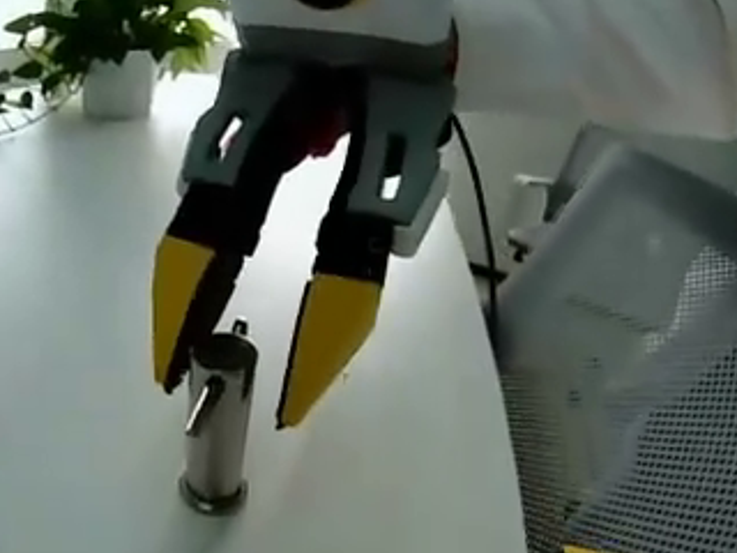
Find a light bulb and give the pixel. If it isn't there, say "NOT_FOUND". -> NOT_FOUND
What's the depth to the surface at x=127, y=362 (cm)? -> 21.0 cm.
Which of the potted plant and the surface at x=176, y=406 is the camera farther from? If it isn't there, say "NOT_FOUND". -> The potted plant.
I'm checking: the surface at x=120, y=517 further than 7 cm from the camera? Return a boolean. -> True
